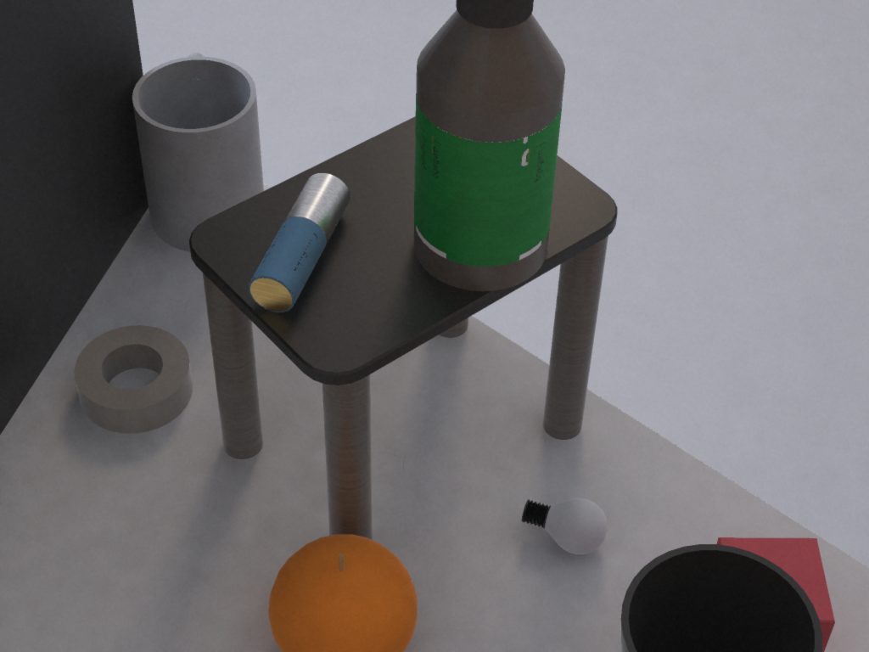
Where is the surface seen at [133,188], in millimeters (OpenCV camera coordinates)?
(-174, -80, 901)

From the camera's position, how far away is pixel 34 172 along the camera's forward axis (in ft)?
2.544

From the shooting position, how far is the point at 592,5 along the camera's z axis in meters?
2.311

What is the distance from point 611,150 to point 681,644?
1.455 meters

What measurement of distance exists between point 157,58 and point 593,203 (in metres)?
1.588

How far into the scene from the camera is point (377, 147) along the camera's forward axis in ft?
2.427

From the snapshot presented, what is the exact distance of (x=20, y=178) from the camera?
2.503 feet

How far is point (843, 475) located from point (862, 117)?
643 millimetres

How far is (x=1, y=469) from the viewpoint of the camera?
0.790 m

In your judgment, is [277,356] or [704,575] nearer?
[704,575]

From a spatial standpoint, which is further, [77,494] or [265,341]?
[265,341]

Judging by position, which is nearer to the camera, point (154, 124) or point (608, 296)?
point (154, 124)

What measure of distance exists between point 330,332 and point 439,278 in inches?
2.21

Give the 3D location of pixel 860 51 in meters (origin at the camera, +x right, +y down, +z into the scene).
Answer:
(0.616, -0.397, 2.246)

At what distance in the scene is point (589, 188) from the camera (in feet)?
2.371

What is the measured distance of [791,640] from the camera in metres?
0.638

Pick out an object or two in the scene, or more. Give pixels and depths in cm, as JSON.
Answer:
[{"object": "mug", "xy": [199, 157], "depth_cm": 85.1}, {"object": "bulb", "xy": [569, 523], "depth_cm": 74.4}]

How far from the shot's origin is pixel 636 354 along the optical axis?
1824 millimetres
